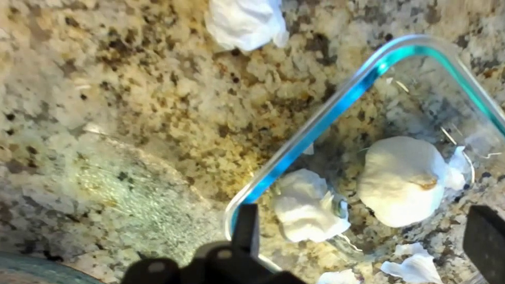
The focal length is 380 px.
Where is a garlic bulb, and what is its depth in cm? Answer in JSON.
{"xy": [406, 175], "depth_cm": 23.5}
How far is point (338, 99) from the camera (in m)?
0.196
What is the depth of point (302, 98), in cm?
25.6
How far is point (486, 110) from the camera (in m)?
0.202
